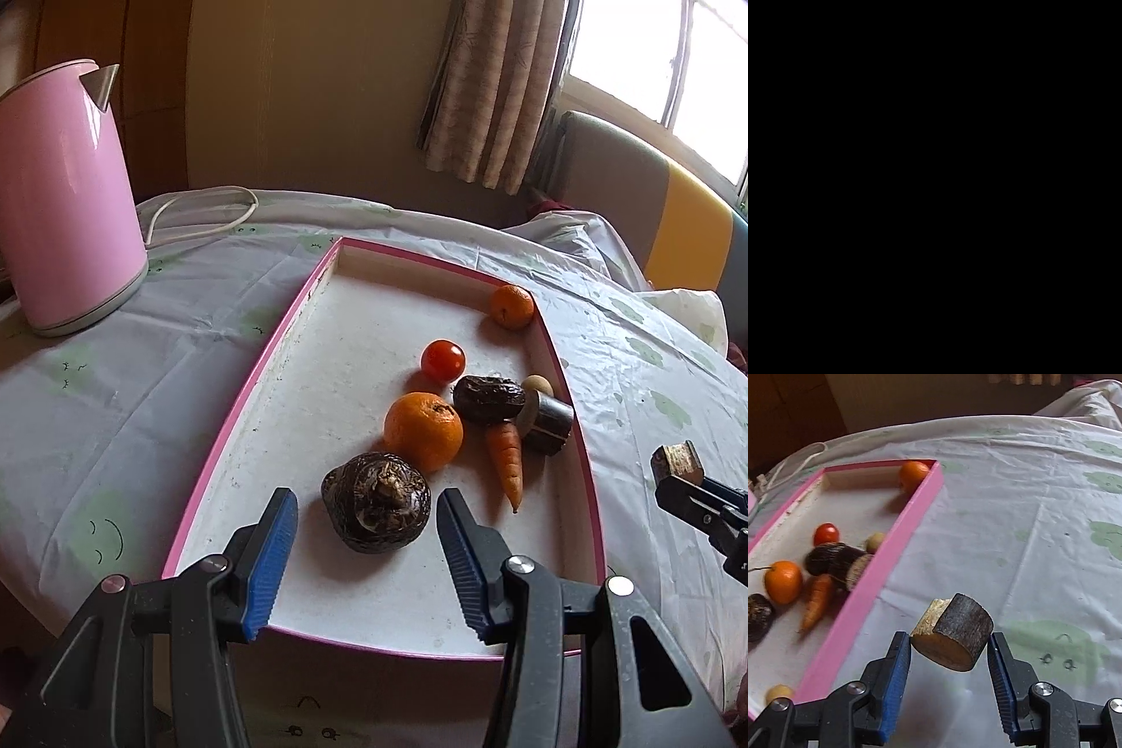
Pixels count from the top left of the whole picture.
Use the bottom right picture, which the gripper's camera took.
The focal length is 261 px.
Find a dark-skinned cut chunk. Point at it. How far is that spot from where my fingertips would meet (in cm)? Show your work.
Where the fingertips would meet: at (950, 642), depth ~ 12.9 cm
Dark-skinned cut chunk: at (954, 639), depth ~ 10.3 cm
Forward = object depth - fingertip depth = 10.3 - 12.9 = -2.6 cm
Right of the fingertips ~ 0.2 cm
Down from the fingertips ~ -0.9 cm
Straight-line distance = sqrt(forward**2 + right**2 + down**2) = sqrt((-2.6)**2 + 0.2**2 + (-0.9)**2) = 2.8 cm
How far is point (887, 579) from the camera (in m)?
0.212
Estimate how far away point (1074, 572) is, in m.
0.183
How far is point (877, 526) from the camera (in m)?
0.257
